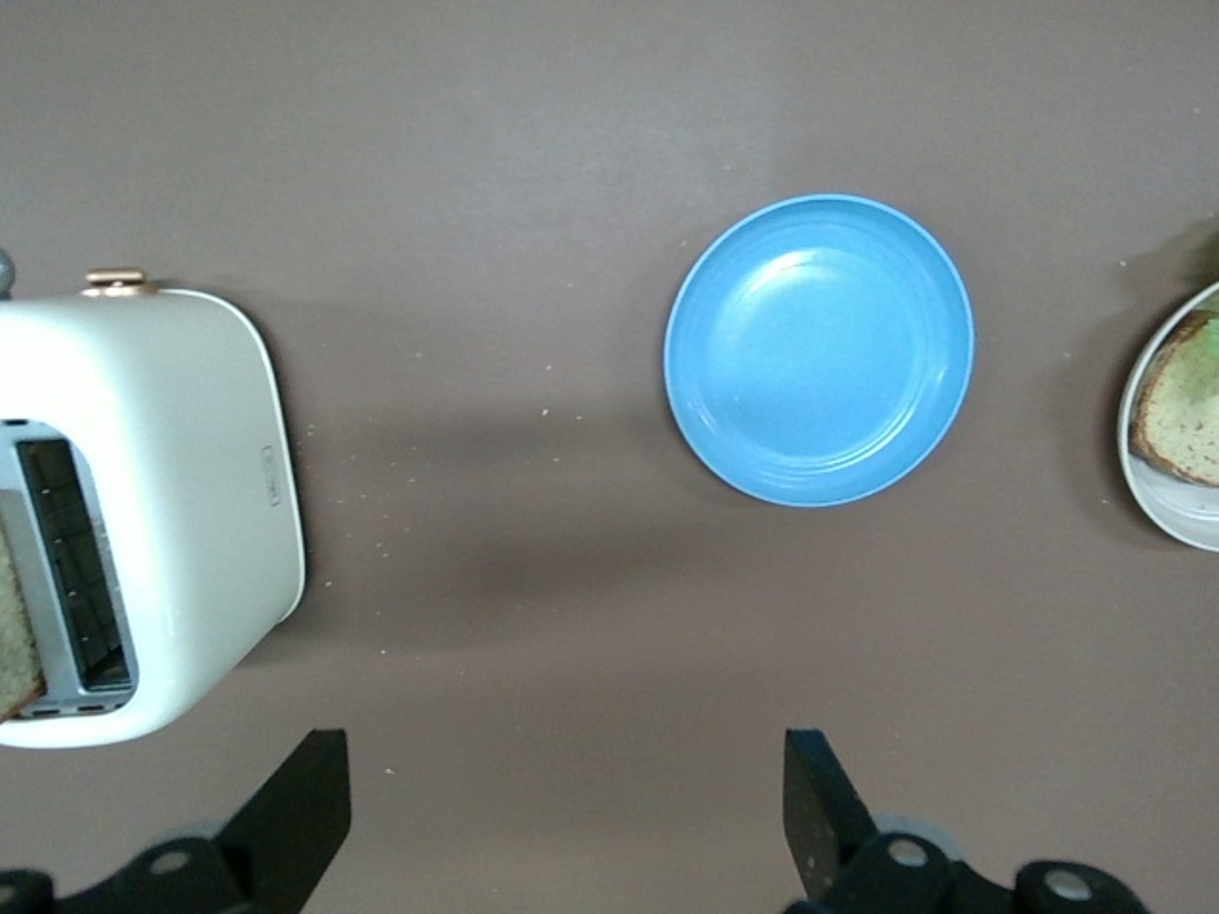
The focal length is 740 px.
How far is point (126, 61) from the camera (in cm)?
44.0
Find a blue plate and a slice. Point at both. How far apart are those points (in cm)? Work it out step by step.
Blue plate: at (819, 343), depth ≈ 48.4 cm
Slice: at (1174, 429), depth ≈ 48.6 cm
Offset across the image ≈ 24.3 cm
Depth offset = 48.6 − 48.4 = 0.2 cm
Total distance = √(offset across the image² + depth offset²) = √(24.3² + 0.2²) = 24.3 cm
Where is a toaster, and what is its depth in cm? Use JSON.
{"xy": [155, 541], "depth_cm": 34.9}
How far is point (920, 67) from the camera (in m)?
0.45
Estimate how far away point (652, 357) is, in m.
0.49
